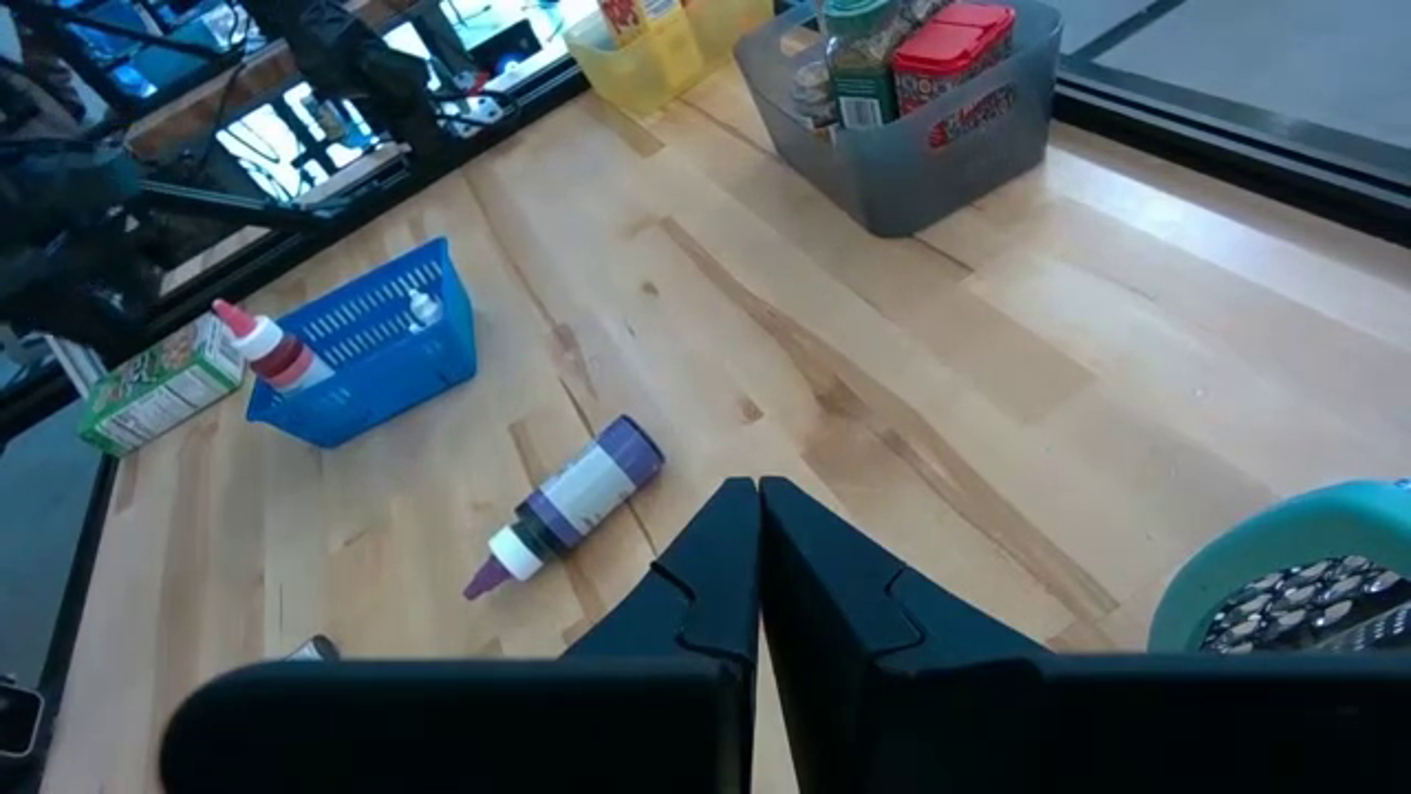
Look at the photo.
(1) How wide should I open the fingers to get around the purple-capped bottle near 580,495?
Solution: about 3.4 centimetres
(2) Measure the purple-capped bottle near 580,495 for me, longest side.
Solution: about 12.1 centimetres
(3) hey which is further back, the grey bin near 898,179 or the green cereal box near 184,373
Solution: the green cereal box
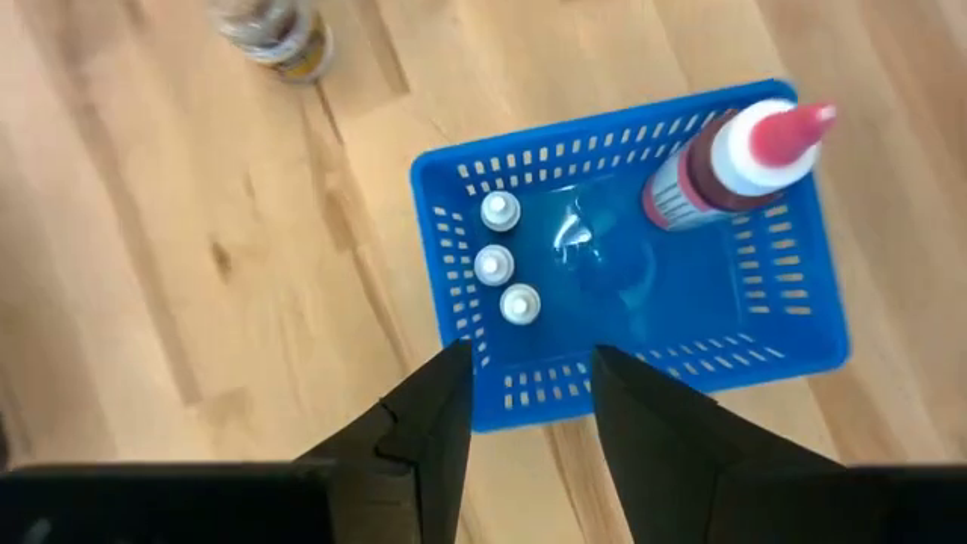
(4) How wide should I open the fingers to get around the small white-capped bottle near 519,299?
Solution: about 1.7 centimetres
(5) hey which is further back, the small white-capped bottle near 519,299 or the blue basket near 710,299
Solution: the blue basket
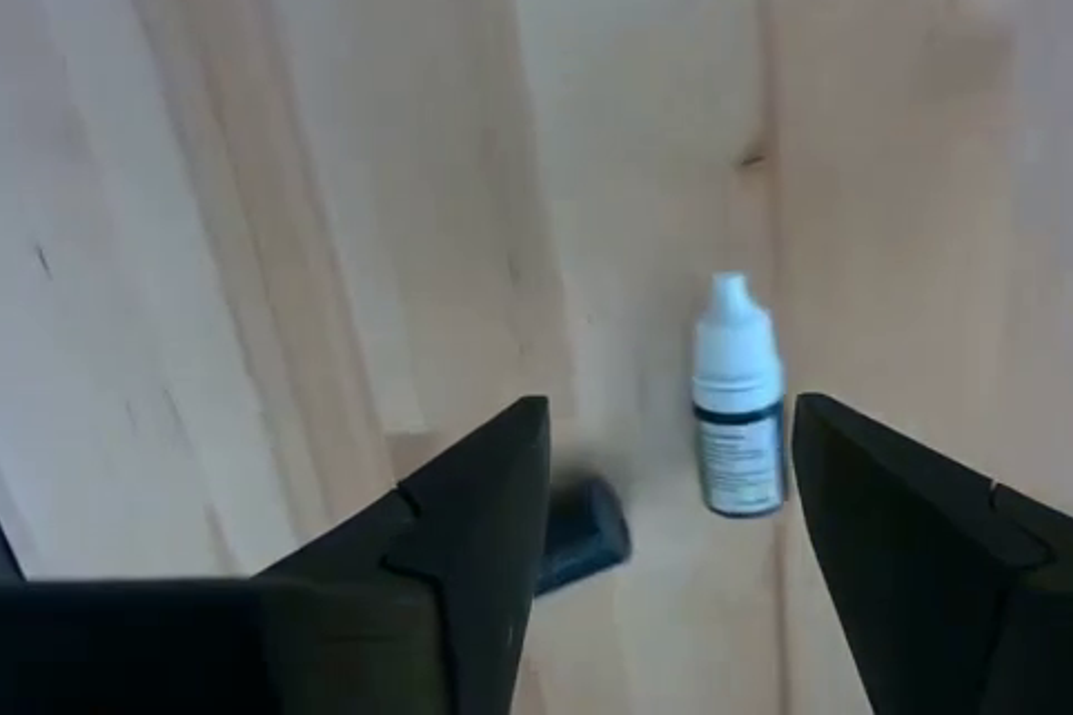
(6) How wide should I open the fingers to get around the smaller bottle near 740,390?
Solution: about 1.7 centimetres
